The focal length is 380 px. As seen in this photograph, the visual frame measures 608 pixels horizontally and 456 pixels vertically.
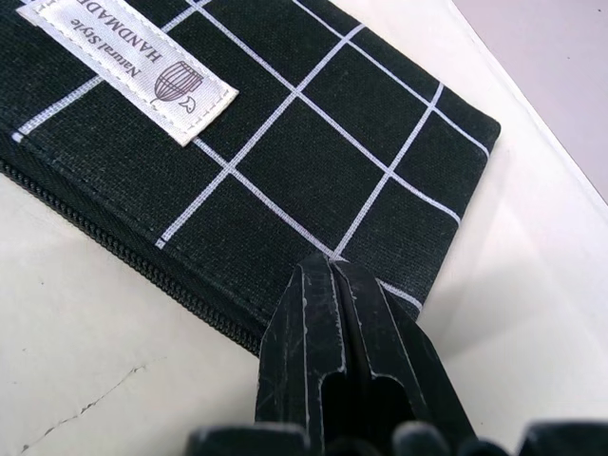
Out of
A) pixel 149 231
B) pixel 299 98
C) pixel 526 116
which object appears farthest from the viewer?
pixel 526 116

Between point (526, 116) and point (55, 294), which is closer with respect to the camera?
point (55, 294)

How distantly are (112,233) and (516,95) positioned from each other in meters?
0.192

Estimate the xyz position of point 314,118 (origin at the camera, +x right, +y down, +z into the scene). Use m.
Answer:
(0.005, -0.037, 0.126)

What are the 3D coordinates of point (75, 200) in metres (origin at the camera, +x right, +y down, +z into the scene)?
(-0.057, -0.007, 0.094)

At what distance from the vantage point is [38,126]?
3.68 inches

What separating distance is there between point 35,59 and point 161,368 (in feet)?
0.293

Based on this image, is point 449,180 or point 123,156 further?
point 449,180

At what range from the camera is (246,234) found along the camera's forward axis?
0.335 ft

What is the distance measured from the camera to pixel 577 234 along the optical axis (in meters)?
0.164

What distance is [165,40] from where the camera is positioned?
0.114 meters

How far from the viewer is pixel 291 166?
0.377 feet

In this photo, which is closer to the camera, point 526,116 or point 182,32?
point 182,32

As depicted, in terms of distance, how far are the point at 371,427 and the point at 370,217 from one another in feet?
0.225

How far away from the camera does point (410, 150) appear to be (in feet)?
0.441

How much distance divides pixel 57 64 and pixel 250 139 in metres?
0.055

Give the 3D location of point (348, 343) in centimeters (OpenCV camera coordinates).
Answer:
(0.8, 2.0, 6.6)

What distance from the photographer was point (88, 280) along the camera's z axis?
3.94 inches

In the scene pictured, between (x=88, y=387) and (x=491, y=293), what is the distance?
13.5 centimetres

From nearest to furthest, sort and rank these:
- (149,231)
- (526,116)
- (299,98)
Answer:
(149,231) → (299,98) → (526,116)

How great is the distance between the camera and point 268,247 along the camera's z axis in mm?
103

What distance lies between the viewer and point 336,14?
0.506 feet

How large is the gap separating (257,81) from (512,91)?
0.137 m
